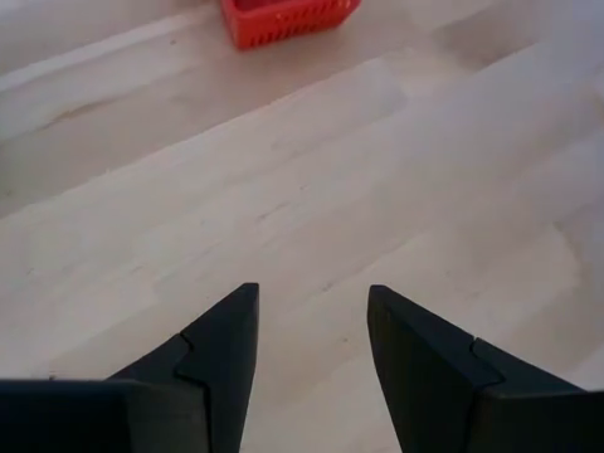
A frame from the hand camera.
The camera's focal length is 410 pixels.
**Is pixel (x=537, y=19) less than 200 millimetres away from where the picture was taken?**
nope

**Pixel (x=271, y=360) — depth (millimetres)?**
About 265 millimetres from the camera.

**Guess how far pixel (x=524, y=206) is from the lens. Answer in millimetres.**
The depth is 335 millimetres.

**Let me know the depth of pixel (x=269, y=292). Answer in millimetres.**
I'd say 274 millimetres.

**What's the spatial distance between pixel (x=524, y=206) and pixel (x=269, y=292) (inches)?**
My estimate is 8.5 inches.

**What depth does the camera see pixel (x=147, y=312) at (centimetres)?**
Around 25.3 centimetres.

